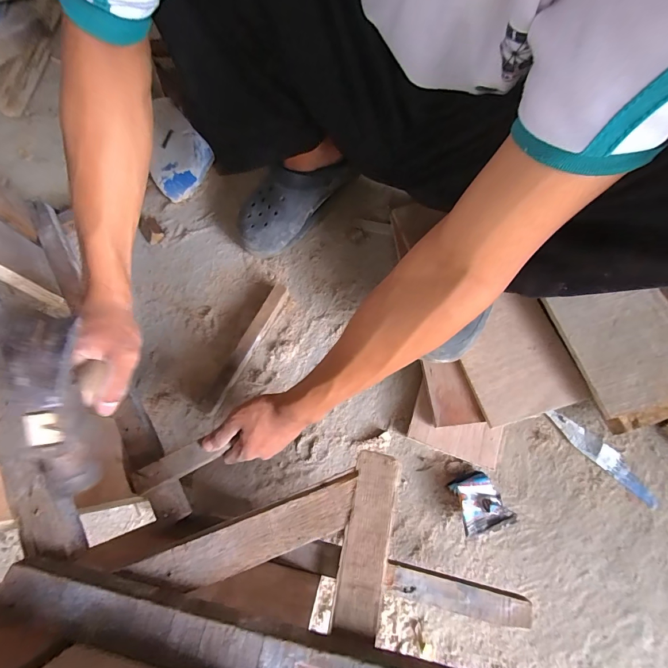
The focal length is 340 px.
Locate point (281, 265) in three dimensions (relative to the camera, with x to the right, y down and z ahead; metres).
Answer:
(-0.094, -0.124, 0.619)

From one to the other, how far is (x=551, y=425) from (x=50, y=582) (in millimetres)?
578

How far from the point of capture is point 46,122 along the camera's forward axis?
2.485ft

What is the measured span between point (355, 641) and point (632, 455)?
19.34 inches

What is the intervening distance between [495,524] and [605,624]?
0.172 m

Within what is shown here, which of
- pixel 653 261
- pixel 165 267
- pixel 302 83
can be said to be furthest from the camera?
pixel 165 267

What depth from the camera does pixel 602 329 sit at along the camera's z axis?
488 millimetres

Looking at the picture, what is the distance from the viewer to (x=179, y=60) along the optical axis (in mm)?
418

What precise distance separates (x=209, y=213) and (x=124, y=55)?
1.146ft

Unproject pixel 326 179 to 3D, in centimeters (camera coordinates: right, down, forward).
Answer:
(-1.2, -25.2, 56.0)

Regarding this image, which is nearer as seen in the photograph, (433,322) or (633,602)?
(433,322)

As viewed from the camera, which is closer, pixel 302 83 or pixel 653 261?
pixel 653 261

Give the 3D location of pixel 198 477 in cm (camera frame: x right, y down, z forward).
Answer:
(-20.0, 21.2, 50.8)

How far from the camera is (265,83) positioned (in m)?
0.436

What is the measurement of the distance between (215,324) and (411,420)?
1.174 ft

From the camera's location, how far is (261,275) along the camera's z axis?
2.026 ft

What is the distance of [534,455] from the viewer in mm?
497

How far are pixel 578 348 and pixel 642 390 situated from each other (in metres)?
0.088

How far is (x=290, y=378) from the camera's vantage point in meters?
0.554

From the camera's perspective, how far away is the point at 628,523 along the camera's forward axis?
467 mm

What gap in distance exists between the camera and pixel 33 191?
2.309ft

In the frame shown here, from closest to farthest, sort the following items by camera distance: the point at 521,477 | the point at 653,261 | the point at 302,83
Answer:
the point at 653,261 < the point at 302,83 < the point at 521,477

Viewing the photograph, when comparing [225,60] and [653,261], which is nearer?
[653,261]
